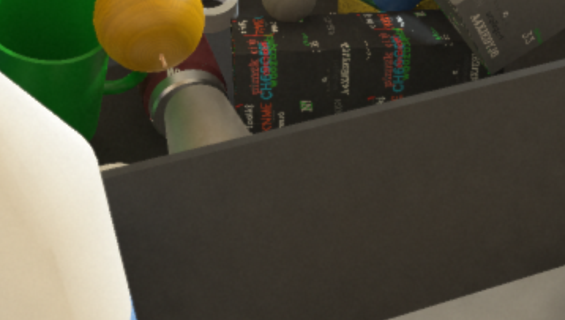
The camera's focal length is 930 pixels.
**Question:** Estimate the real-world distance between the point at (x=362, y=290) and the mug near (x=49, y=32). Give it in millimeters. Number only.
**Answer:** 302

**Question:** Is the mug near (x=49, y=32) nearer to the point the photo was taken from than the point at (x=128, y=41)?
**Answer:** No.

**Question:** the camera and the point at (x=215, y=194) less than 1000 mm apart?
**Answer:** Yes.

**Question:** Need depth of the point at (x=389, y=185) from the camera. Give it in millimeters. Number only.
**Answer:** 508

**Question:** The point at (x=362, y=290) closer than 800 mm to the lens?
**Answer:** Yes.

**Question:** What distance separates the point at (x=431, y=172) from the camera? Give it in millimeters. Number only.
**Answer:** 512

